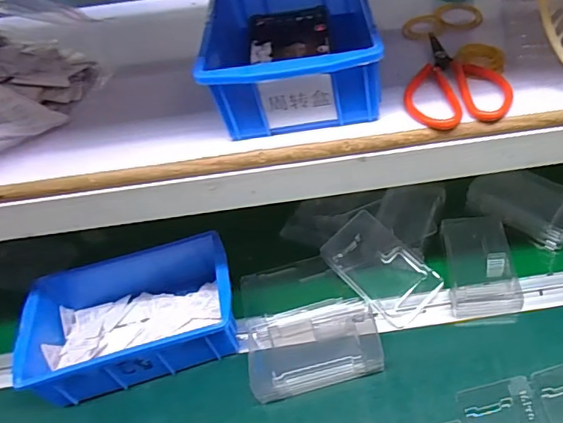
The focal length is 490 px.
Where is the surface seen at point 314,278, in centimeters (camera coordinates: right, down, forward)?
(4.3, 7.8, 57.0)

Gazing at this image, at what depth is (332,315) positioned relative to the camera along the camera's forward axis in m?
0.526

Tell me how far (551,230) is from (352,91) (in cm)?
31.1

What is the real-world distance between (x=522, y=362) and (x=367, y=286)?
0.181 metres

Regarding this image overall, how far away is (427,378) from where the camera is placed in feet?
1.518

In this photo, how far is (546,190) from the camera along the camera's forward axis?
0.553 m

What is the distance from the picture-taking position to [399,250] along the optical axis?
54.2cm

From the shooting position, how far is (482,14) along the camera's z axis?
0.470 metres

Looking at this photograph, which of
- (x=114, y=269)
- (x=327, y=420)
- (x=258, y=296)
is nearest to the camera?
(x=327, y=420)

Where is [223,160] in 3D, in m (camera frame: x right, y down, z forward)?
(-0.040, -0.039, 0.399)

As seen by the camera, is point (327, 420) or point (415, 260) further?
point (415, 260)

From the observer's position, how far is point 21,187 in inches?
16.69

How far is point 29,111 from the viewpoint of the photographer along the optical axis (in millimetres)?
470

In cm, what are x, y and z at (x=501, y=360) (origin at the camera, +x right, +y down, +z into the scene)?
(22.2, 15.0, 45.4)

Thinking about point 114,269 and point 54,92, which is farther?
point 114,269

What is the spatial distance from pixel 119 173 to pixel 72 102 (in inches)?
4.47

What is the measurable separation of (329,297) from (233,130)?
9.22 inches

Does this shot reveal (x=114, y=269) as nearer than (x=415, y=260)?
No

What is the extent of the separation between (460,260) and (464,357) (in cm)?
11.6

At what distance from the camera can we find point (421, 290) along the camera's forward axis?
514mm

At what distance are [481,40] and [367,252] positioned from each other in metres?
0.256

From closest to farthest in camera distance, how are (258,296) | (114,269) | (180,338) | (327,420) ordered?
(327,420) < (180,338) < (258,296) < (114,269)

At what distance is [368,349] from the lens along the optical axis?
18.81 inches
